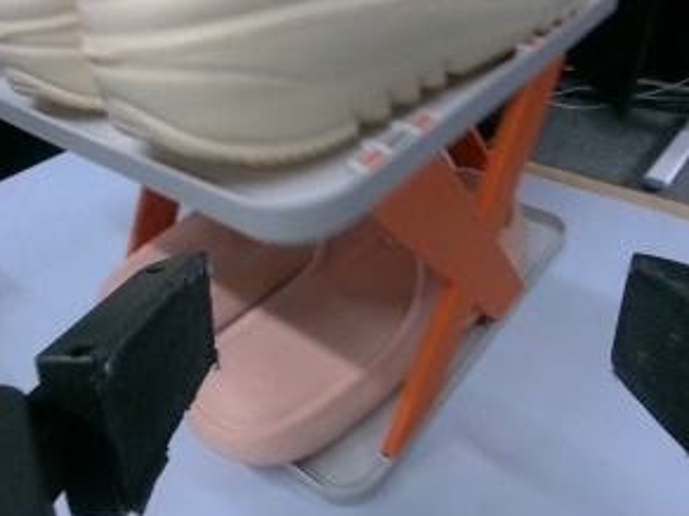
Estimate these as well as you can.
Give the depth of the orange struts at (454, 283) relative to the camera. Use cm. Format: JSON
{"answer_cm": 22.4}
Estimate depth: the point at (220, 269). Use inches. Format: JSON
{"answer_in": 12.9}
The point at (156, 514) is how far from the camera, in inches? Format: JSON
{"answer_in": 9.9}
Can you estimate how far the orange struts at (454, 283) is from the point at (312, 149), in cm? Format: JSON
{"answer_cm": 10.2}
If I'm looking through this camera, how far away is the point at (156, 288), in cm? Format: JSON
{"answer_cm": 8.3}
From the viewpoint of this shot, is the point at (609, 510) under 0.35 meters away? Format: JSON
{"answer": true}
